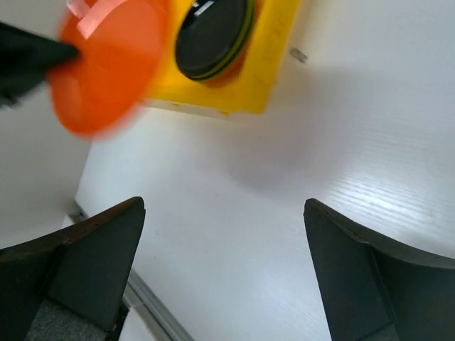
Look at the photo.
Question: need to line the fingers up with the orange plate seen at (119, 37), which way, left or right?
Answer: Confirmed: left.

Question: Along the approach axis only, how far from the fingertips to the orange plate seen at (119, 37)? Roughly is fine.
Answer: Approximately 16 cm.

